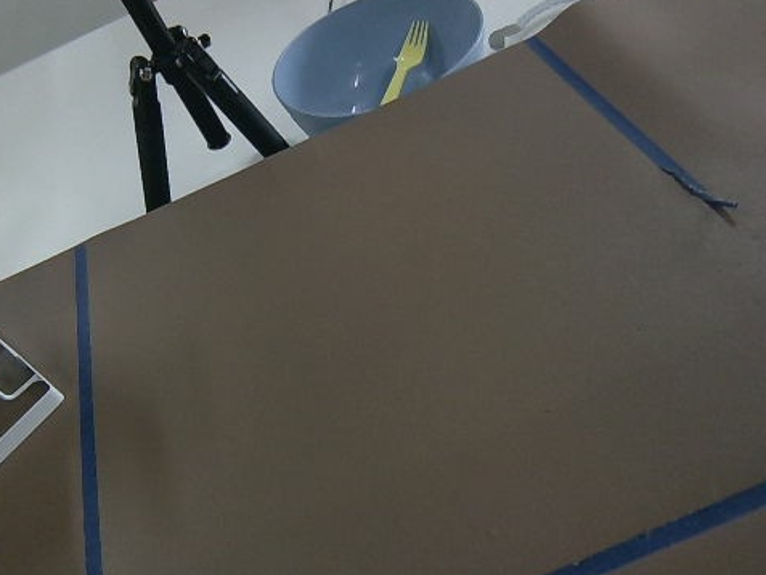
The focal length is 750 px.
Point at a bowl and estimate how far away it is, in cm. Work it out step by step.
Pixel: (331, 74)
Endpoints: (276, 95), (476, 3)
Size in the image = sqrt((476 - 276)**2 + (95 - 3)**2) = 220 px
Actual size ~ 19.3 cm
Depth = focal length * actual size / size in the image = 750 * 19.3 / 220 = 65.8 cm
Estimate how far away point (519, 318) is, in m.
0.421
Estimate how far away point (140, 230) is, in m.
0.590
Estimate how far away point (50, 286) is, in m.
0.582
